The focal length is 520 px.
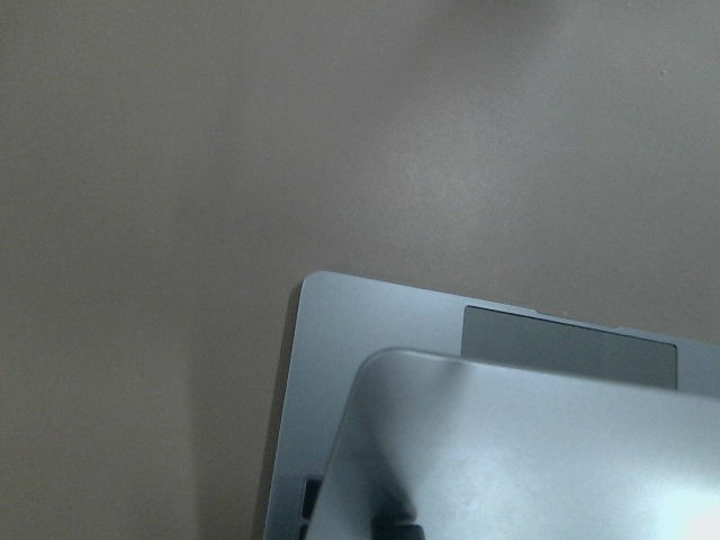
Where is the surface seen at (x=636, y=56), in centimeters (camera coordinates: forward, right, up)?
(35.4, 18.7, 14.7)

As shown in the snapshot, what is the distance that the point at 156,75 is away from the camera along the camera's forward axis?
0.864ft

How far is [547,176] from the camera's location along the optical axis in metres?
0.319

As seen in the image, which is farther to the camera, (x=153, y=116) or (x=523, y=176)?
(x=523, y=176)

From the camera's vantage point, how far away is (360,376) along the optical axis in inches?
6.99

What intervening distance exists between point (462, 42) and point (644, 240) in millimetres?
168

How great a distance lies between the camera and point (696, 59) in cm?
37.0

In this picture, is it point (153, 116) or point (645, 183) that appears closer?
point (153, 116)

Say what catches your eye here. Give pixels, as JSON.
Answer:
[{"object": "lid", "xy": [530, 449]}]

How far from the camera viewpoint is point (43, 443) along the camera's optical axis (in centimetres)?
22.5

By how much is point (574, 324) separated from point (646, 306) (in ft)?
0.199

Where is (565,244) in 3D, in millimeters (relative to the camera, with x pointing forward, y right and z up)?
(314, 123, 17)

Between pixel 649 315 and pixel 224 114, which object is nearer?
pixel 224 114

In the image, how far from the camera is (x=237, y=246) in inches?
10.28

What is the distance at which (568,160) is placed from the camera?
0.325 m

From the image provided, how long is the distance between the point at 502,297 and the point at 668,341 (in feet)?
0.365

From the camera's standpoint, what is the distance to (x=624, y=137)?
1.116 ft

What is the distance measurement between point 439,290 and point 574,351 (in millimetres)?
86
